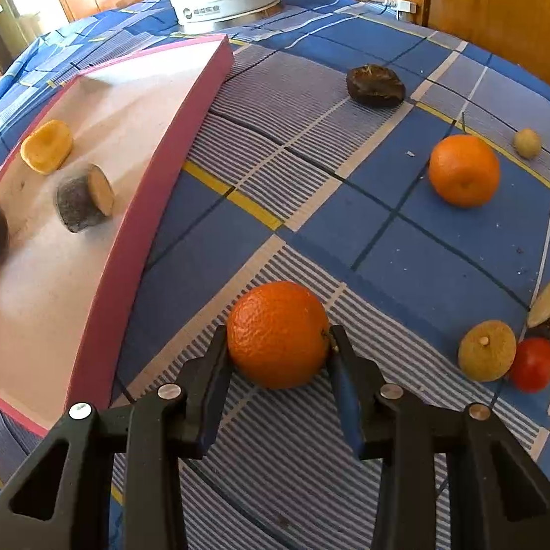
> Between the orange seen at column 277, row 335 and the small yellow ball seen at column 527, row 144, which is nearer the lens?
The orange.
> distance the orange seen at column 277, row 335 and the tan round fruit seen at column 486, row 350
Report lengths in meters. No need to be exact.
0.08m.
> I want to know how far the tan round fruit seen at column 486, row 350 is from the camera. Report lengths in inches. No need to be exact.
4in.
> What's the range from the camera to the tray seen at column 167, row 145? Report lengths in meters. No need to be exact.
0.15m.
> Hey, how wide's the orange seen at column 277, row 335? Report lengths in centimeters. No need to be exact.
4cm.
